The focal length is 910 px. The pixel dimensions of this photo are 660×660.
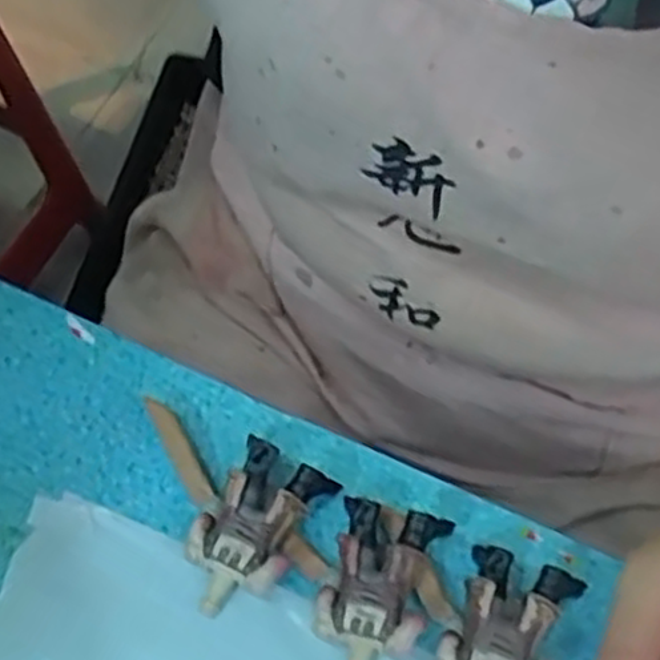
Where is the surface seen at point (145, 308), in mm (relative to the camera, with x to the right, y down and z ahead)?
(-107, -13, 527)

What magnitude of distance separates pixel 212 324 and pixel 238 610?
22.5 centimetres

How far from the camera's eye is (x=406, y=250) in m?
0.35

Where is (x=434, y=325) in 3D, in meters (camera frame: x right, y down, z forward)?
(0.041, -0.002, 0.368)

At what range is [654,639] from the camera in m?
0.27

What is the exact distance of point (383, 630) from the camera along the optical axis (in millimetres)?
286

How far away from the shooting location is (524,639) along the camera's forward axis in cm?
28.3

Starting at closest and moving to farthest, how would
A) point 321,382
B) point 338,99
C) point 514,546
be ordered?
point 338,99 < point 514,546 < point 321,382

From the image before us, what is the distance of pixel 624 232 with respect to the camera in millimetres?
268

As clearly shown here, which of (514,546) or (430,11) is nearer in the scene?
(430,11)

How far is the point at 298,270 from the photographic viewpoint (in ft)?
1.50

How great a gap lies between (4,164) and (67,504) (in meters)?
1.02

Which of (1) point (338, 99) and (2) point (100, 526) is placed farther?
(2) point (100, 526)

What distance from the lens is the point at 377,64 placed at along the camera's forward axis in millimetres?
263

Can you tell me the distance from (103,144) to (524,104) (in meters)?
1.17

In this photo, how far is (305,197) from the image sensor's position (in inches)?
13.89

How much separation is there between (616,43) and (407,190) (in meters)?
0.08

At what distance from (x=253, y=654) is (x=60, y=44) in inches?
52.50

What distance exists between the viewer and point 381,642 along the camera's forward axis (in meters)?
0.28

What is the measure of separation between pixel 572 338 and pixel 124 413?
0.17 metres

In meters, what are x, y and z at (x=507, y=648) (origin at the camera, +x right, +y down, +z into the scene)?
(0.056, 0.100, 0.282)

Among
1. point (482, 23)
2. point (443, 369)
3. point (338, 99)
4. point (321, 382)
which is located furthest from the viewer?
point (321, 382)

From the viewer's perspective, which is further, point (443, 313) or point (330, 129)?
point (443, 313)
